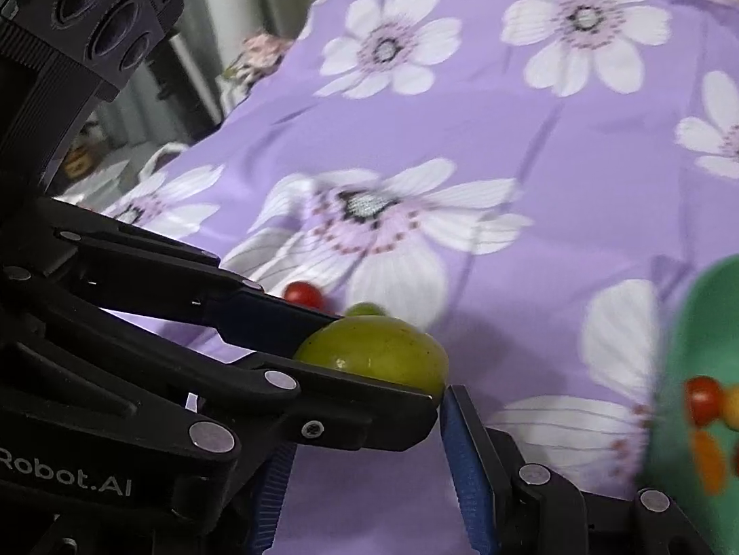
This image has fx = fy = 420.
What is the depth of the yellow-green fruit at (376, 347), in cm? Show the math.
True span ≈ 3.8 cm
Opposite edges: (317, 331), (448, 367)
Span in pixels = √((448 - 317)² + (367 - 331)²) = 136 px
Distance from the camera = focal length · true span / span in pixels = 420 · 3.8 / 136 = 11.7 cm
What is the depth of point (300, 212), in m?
0.338
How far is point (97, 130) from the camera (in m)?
1.927
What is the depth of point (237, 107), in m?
0.656
